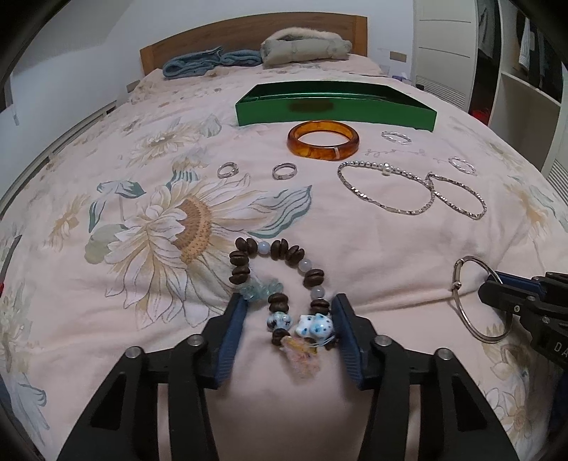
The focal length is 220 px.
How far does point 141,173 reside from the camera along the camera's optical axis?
197mm

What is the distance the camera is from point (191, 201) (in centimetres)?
15.3

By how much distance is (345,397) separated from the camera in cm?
7.4

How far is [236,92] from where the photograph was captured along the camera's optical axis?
1.513 ft

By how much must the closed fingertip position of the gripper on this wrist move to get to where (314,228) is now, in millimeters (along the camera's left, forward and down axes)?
(-15, 1, -42)

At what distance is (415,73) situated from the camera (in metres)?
1.260

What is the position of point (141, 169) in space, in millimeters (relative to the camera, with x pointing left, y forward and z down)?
(175, 206, -86)

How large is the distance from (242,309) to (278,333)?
0.85 inches

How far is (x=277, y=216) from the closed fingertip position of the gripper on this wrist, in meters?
0.052

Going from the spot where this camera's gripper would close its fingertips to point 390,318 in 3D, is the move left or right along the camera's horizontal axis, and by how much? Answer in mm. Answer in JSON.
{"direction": "right", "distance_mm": 50}

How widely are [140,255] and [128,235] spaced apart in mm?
29

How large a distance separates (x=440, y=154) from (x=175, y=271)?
0.290 meters

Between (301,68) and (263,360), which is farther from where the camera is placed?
(301,68)

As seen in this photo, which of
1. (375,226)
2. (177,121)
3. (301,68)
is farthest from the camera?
(301,68)

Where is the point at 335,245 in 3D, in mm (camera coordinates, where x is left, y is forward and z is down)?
(-27, 123, 3)

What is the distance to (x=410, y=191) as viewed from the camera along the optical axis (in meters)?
0.157

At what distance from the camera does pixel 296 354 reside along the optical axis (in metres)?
0.087

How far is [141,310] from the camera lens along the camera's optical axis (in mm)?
98

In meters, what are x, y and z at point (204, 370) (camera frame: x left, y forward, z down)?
(0.030, 0.063, 0.045)

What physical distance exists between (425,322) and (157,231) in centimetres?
17.4

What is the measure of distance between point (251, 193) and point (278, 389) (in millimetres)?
128

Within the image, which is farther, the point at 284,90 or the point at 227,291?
the point at 284,90

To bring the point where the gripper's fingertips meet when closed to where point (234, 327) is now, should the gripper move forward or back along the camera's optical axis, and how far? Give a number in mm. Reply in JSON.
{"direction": "back", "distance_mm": 42}

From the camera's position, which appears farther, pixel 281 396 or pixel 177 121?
pixel 177 121

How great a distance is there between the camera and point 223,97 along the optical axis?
43.6 centimetres

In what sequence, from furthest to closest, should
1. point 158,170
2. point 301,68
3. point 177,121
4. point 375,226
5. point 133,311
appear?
point 301,68 → point 177,121 → point 158,170 → point 375,226 → point 133,311

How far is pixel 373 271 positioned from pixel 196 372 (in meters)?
0.097
